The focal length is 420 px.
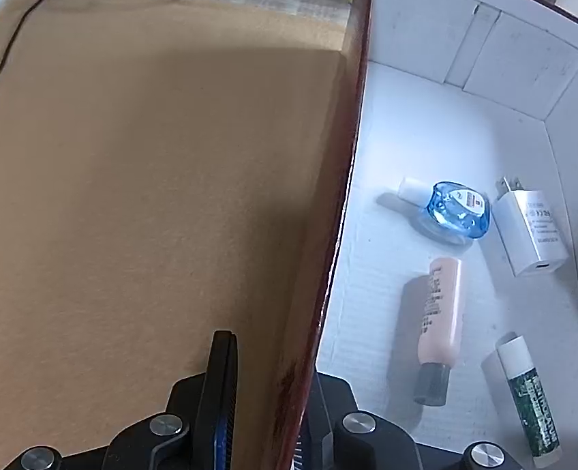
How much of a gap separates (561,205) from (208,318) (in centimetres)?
25.5

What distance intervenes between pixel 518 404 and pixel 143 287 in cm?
19.5

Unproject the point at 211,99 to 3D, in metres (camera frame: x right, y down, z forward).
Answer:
(-0.049, -0.087, 0.257)

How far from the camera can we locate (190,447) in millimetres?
75

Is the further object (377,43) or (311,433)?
(377,43)

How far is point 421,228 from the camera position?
0.228 metres

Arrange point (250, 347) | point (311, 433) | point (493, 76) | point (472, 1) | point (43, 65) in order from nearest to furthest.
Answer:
point (311, 433) < point (250, 347) < point (472, 1) < point (43, 65) < point (493, 76)

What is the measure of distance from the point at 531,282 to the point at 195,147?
216 millimetres

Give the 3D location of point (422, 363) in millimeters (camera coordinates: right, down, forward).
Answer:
(62, 59, 179)

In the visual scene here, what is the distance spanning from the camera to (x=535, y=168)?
0.273m

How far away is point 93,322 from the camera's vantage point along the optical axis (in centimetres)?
17.5

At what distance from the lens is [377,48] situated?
29.2 centimetres

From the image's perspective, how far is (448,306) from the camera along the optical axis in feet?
0.611

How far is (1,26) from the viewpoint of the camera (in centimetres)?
28.3

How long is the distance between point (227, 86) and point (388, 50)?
0.419 feet

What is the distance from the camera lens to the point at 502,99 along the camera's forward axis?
30.2cm

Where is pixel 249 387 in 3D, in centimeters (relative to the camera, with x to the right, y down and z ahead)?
(-1.7, 6.6, 17.3)

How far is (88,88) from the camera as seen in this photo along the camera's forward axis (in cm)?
25.1

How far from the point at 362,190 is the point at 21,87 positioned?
24.8 cm

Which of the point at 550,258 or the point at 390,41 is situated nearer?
the point at 550,258

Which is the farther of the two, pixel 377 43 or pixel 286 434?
pixel 377 43

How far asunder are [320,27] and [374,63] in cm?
6.0

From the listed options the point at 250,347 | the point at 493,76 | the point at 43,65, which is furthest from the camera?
the point at 493,76
